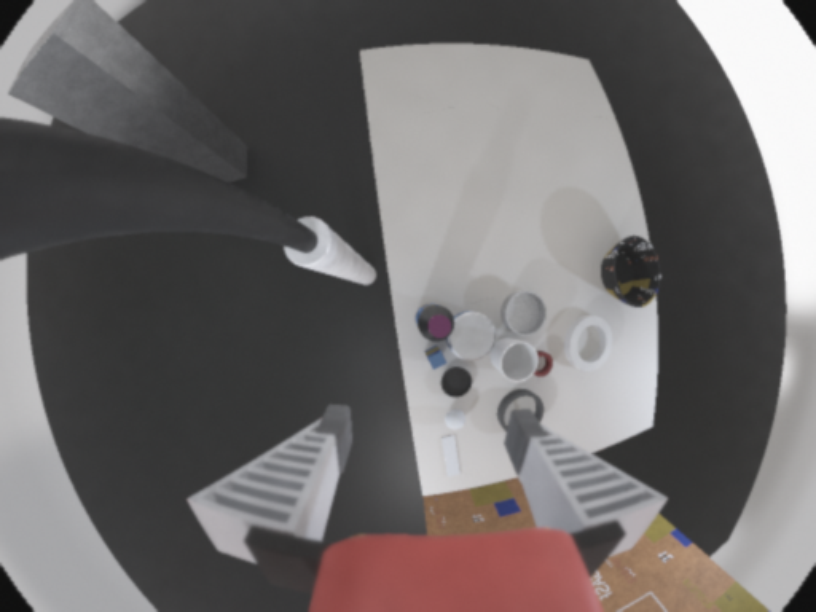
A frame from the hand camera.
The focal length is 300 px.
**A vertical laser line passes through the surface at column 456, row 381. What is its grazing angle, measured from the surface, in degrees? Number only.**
90

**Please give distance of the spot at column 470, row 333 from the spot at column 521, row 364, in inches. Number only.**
4.8

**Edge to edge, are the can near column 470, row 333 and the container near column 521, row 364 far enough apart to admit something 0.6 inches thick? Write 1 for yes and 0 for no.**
0

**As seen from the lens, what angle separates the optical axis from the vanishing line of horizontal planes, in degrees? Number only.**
88

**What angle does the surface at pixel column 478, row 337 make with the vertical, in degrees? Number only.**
90

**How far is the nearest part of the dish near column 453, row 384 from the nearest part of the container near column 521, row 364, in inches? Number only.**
1.8

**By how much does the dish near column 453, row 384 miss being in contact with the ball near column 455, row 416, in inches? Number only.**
0.9

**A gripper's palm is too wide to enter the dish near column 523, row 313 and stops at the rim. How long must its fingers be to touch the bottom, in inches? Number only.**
1.0

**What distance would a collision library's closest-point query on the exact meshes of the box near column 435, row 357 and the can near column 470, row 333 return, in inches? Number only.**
0.7

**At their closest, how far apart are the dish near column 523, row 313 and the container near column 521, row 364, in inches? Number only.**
0.4

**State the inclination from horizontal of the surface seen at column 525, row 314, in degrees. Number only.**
0

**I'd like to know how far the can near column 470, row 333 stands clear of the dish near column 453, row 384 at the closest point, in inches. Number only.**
0.7

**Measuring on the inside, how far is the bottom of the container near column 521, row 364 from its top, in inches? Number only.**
2.3

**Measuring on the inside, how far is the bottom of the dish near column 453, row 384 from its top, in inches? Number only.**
0.3

